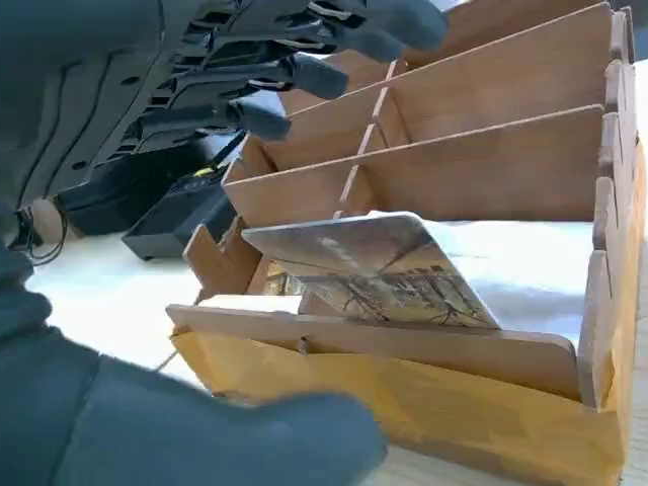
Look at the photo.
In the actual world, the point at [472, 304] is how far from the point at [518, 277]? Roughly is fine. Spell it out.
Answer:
four centimetres
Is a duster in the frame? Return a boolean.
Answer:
false
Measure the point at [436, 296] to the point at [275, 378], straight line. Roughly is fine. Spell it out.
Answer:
eleven centimetres
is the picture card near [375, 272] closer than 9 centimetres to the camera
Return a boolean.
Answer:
false
